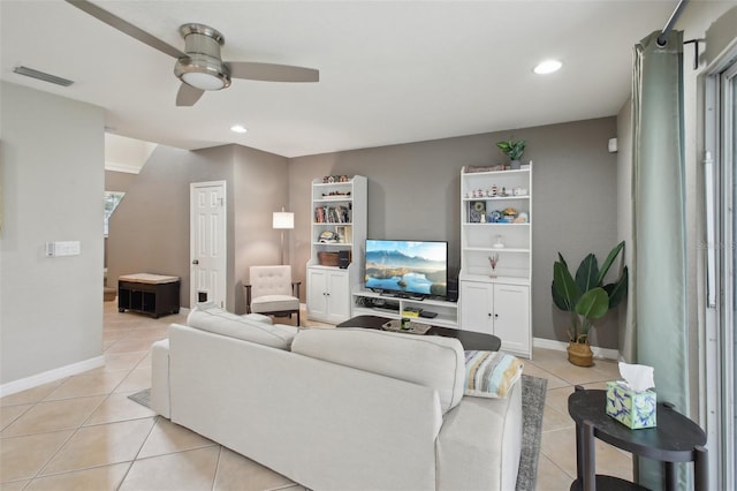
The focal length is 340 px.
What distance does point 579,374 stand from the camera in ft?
10.7

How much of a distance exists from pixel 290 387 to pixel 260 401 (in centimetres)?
25

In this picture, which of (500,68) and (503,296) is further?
(503,296)

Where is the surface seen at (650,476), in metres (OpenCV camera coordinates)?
(1.25, 1.02, 1.52)

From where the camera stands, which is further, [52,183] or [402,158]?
[402,158]

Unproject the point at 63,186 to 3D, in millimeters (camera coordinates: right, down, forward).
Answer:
(-2809, -547, 3156)

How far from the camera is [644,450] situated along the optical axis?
1.17 metres

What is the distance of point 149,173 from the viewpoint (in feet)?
19.5

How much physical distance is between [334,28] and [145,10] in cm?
103

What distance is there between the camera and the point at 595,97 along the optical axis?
312 cm

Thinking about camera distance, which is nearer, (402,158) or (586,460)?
(586,460)

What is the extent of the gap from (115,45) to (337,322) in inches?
150

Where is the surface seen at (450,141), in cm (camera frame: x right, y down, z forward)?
(109, -137, 452)

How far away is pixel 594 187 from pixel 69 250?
531cm

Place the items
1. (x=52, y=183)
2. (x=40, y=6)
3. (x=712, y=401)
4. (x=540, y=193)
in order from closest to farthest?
(x=712, y=401)
(x=40, y=6)
(x=52, y=183)
(x=540, y=193)

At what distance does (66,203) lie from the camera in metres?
3.17

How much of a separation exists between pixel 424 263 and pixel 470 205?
924mm

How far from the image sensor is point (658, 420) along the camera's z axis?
133 cm

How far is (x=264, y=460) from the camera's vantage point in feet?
6.09

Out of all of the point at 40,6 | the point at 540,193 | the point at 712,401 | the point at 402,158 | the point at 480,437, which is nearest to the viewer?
the point at 480,437

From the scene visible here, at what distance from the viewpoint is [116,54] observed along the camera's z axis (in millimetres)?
2379

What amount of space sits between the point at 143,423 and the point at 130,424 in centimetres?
8

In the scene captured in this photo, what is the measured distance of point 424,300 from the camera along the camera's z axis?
433 cm
